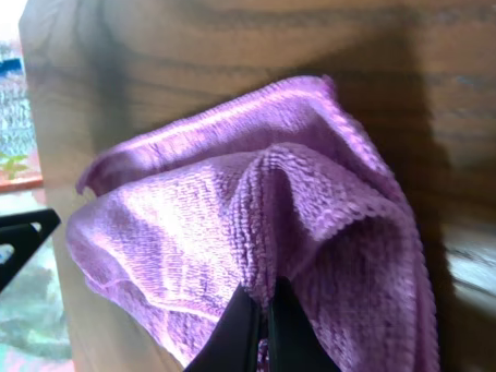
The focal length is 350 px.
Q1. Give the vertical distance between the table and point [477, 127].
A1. 0.0 inches.

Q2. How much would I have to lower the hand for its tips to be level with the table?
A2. 0.9 inches.

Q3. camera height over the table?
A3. 2.9 inches.

